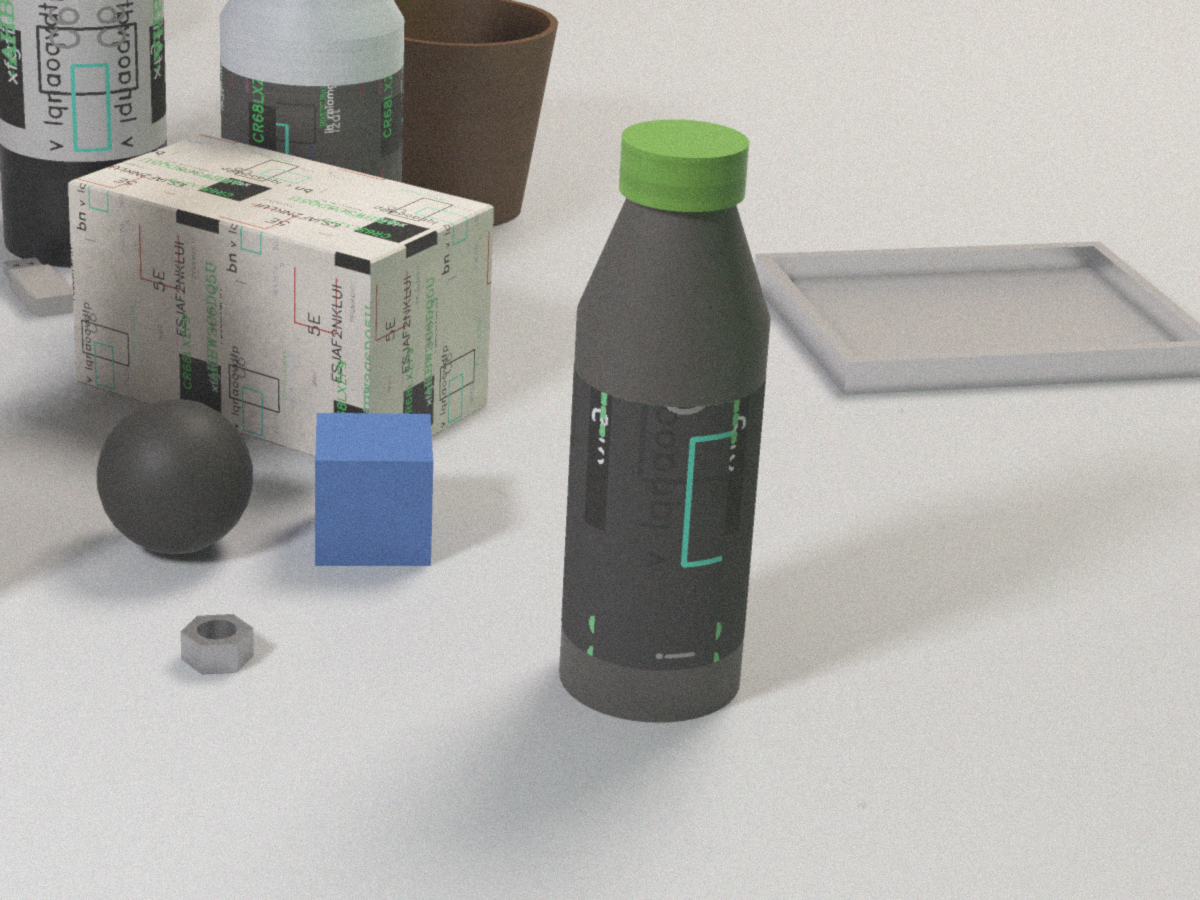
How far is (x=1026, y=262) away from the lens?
3.023 ft

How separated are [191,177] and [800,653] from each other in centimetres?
25.8

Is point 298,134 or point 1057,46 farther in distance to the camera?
point 1057,46

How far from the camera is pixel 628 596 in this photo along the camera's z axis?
23.65 inches

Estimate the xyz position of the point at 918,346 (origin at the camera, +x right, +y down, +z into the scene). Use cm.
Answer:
(11.0, -3.6, 84.7)

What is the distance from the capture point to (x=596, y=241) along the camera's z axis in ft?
3.074

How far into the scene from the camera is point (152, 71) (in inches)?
34.34

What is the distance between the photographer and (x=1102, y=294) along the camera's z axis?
903 millimetres

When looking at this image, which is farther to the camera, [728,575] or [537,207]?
[537,207]

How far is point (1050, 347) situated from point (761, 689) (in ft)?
0.804

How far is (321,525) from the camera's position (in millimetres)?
677

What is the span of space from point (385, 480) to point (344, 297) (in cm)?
7.2

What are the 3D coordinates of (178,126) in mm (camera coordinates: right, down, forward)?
(-179, -137, 1042)

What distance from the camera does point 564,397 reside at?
2.620 ft

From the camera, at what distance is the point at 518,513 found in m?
0.719

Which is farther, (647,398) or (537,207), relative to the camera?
(537,207)

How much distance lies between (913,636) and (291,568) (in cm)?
17.2
